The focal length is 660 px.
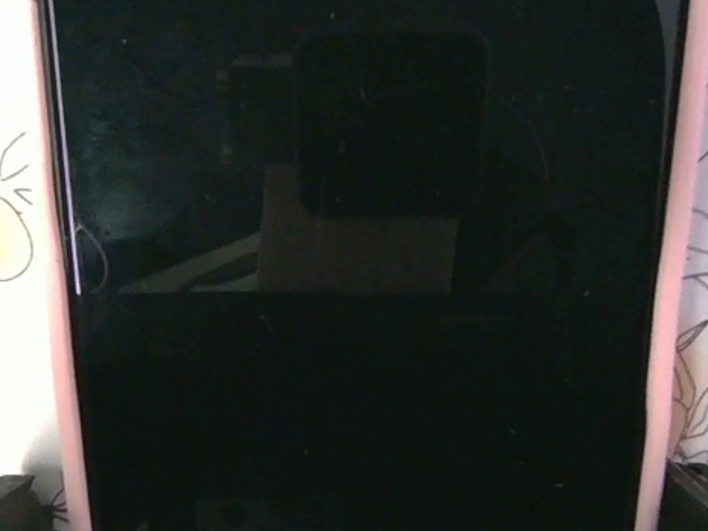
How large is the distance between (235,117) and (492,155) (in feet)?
0.10

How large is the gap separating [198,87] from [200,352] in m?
0.03

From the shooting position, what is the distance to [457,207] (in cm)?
8.0

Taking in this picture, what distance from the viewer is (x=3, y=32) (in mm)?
82

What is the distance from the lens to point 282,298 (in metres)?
0.08

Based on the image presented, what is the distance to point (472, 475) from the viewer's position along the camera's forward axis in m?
0.09

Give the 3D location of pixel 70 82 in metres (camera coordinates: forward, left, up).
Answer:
(0.078, 0.034, 0.022)

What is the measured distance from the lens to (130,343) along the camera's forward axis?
85 mm

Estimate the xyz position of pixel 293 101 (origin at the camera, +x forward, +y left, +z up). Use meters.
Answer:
(0.077, 0.007, 0.019)

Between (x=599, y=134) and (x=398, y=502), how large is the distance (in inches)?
2.12

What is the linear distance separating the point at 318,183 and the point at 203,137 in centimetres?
1.5

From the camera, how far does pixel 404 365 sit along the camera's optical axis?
0.275 ft

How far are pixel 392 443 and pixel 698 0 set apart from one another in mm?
67

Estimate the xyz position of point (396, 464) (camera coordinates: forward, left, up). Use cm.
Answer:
(8.7, -0.6, -2.7)

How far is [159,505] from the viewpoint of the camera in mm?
89

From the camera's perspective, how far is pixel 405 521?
8.8 cm

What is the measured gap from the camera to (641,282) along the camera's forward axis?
8.2 cm
